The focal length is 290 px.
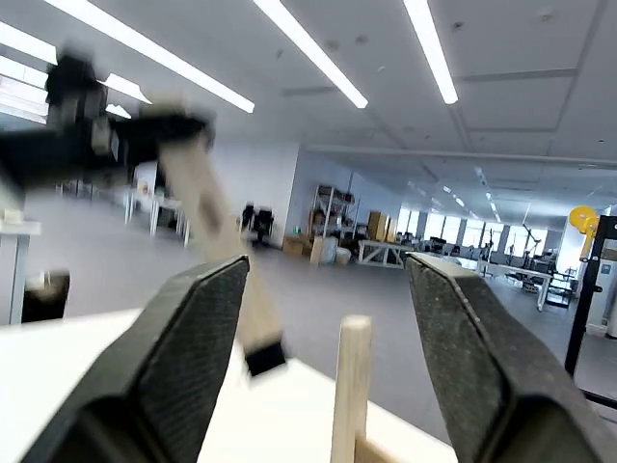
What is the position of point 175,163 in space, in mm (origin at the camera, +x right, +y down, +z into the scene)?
(-120, -71, 249)

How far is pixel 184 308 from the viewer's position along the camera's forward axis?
0.212ft

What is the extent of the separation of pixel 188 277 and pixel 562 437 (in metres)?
0.082

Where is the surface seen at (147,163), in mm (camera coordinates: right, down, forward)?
(-144, -71, 248)

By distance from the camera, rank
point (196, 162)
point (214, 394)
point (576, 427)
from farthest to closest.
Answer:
point (196, 162) > point (214, 394) > point (576, 427)

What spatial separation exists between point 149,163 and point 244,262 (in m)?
0.211

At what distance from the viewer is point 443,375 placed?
0.073 meters

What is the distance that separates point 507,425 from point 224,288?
71 millimetres

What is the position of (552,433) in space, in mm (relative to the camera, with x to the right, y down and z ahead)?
(40, 31, 48)

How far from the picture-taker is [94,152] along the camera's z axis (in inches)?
8.57

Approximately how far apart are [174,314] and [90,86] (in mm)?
246

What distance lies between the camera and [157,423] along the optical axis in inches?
2.26

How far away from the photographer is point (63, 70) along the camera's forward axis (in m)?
0.214

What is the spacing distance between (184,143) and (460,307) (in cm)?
25.7

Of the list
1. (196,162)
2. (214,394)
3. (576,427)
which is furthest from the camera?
(196,162)

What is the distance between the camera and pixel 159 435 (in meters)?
0.058

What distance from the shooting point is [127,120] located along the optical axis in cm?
23.0

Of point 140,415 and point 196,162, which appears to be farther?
point 196,162

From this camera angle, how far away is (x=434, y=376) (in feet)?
0.260

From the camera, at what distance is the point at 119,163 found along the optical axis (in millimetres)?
229

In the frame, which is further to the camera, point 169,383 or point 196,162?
point 196,162

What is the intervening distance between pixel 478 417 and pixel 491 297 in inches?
0.99
